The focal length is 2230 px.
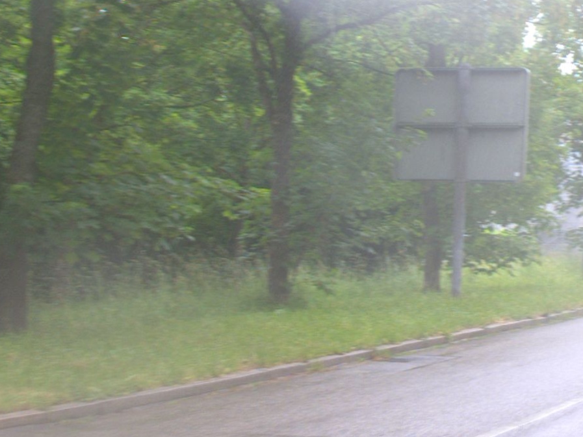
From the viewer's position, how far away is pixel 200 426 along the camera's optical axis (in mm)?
16920

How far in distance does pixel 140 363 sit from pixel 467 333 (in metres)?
9.96

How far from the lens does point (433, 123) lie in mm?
39821

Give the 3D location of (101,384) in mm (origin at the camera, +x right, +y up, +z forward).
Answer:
(-1544, -1346, 18239)

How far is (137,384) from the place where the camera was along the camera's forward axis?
18970 millimetres

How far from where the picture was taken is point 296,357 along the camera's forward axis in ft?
75.5

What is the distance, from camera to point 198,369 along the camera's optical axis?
20.3 meters

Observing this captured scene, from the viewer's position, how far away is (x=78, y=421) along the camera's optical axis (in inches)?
673

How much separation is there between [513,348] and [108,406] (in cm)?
1127

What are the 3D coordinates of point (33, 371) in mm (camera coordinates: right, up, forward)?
(-2275, -1341, 19762)

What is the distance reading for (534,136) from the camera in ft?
128

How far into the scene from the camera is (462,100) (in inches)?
1557

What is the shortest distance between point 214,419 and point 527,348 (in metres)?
11.2

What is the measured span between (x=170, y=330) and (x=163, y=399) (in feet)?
22.6

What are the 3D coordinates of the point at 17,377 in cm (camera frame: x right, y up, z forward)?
(-223, -129, 1827)

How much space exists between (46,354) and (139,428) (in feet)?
13.5

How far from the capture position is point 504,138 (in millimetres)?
39178
